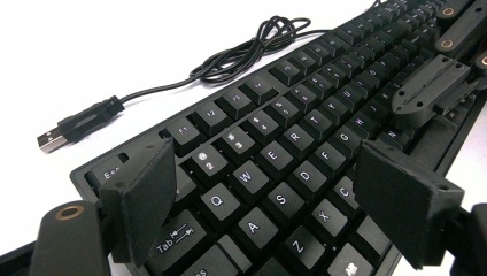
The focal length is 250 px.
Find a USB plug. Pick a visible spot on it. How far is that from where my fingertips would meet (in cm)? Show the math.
Where the fingertips would meet: at (264, 154), depth ≈ 11.4 cm
USB plug: at (90, 120), depth ≈ 13.8 cm
Ahead = object depth - fingertip depth = 13.8 - 11.4 = 2.4 cm
Right of the fingertips ≈ -9.5 cm
Down from the fingertips ≈ -1.7 cm
Distance = √(ahead² + right² + down²) = √(2.4² + (-9.5)² + (-1.7)²) = 9.9 cm
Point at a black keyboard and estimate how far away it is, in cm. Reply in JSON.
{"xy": [268, 219], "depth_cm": 11.1}
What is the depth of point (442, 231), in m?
0.062
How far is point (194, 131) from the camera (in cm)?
13.0
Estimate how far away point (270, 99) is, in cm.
15.7
